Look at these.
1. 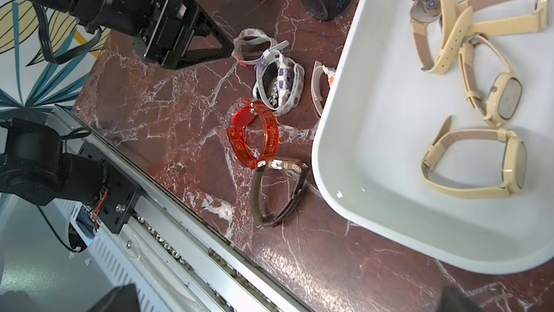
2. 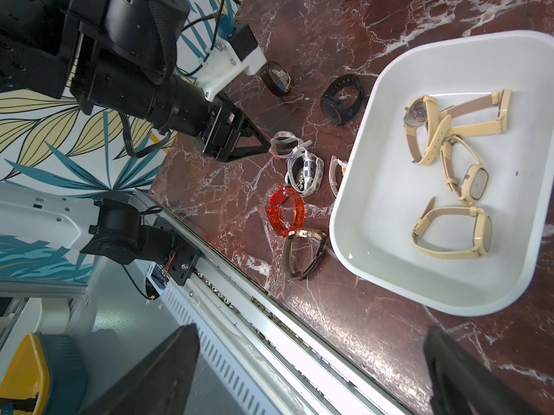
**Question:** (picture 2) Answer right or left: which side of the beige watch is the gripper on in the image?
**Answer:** Left

